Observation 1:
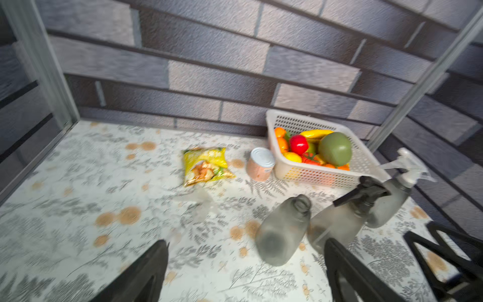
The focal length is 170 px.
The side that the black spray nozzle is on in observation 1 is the right.
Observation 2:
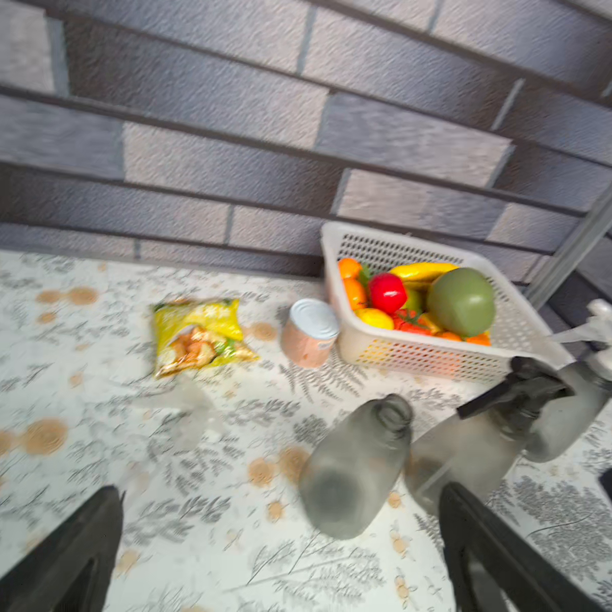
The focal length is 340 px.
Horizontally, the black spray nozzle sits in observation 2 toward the right.
